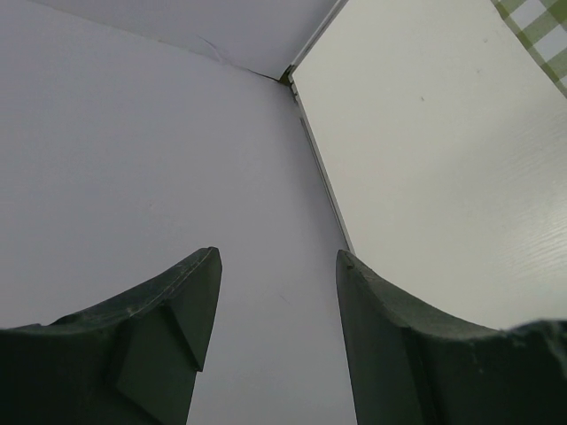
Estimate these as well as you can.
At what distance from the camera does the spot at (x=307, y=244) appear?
55.0 cm.
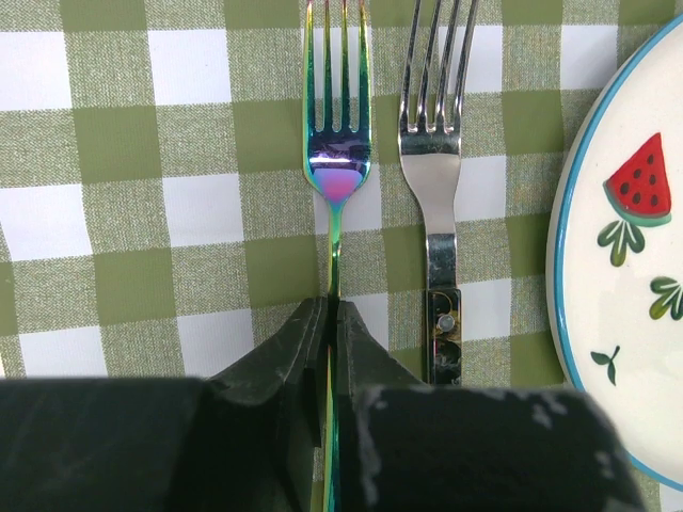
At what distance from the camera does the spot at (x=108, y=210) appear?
13.8 cm.
